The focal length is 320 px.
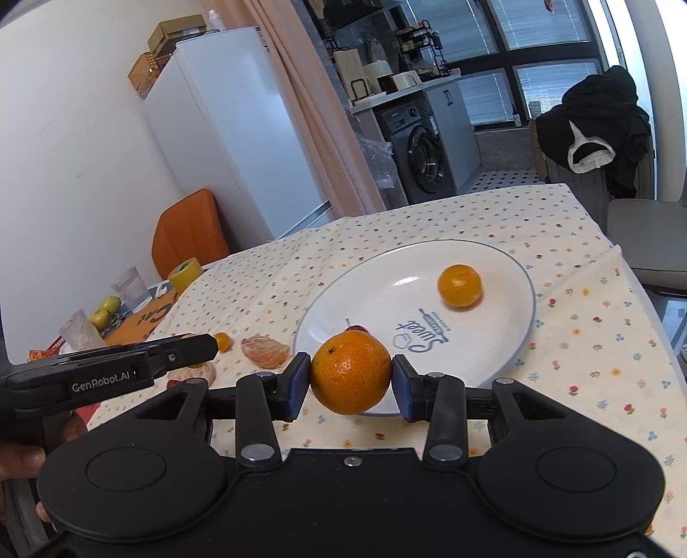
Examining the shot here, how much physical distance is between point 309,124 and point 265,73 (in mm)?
285

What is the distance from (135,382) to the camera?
0.130 metres

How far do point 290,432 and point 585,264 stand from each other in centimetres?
31.2

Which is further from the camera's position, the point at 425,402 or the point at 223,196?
the point at 223,196

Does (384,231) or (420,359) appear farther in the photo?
(384,231)

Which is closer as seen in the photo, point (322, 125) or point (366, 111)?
point (322, 125)

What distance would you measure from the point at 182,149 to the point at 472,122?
2.301m

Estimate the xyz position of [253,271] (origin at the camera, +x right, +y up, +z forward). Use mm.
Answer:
(-180, 22, 561)

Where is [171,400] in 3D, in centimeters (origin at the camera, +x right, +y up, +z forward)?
(-5.2, -3.4, 7.7)

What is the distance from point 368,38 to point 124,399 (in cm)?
288.8

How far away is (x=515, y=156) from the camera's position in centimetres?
225.3

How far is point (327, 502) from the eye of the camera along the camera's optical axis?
0.045 meters

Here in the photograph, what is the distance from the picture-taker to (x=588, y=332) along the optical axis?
0.197 m

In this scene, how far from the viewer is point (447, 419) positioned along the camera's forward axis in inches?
2.78

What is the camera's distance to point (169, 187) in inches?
50.14

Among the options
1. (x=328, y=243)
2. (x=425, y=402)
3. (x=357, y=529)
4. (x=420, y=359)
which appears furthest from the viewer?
(x=328, y=243)

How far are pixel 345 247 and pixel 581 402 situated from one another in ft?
1.246

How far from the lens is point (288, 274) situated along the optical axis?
1.577 ft

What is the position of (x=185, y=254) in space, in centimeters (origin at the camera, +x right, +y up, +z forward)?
(-73.5, 13.0, 126.7)

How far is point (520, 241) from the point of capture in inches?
12.74

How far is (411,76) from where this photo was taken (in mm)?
1677

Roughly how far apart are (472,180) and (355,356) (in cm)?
255.7

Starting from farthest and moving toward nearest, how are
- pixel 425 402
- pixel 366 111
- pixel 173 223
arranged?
1. pixel 366 111
2. pixel 173 223
3. pixel 425 402
